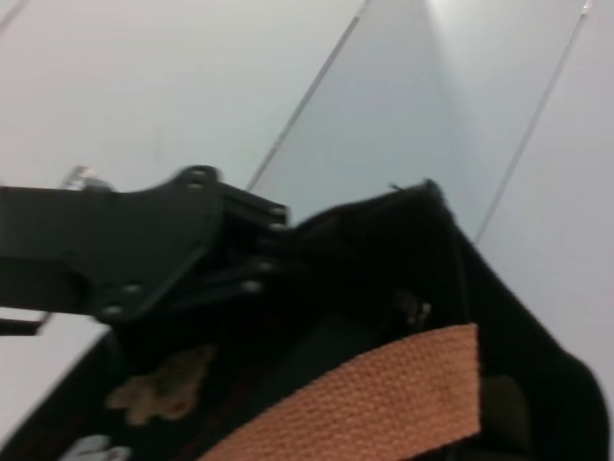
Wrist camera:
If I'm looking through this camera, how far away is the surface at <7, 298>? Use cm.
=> 17.8 cm, roughly.
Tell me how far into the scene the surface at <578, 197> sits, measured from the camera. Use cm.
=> I'd estimate 67.2 cm.
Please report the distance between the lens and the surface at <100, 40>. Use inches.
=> 28.0 in from the camera.
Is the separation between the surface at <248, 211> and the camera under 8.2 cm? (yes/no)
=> no
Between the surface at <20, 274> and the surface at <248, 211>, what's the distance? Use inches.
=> ~2.7 in
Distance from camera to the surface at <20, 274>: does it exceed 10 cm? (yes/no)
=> yes
